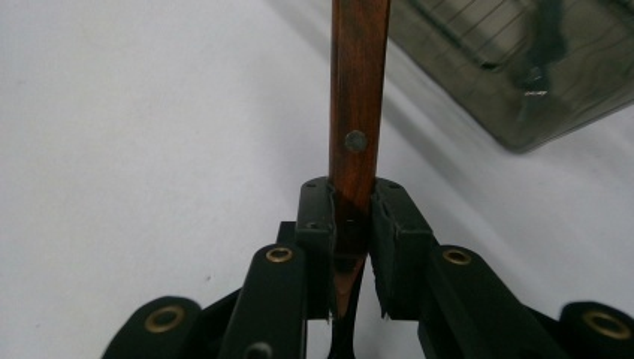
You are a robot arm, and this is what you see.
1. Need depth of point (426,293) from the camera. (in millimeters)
72 mm
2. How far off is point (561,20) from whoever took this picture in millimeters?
88 mm
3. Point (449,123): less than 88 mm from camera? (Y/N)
N
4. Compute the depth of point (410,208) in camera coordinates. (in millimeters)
80 mm
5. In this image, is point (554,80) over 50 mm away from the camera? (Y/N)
Y
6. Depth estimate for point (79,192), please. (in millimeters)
153 mm
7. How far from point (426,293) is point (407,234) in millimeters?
14 mm
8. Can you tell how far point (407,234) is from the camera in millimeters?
71 mm
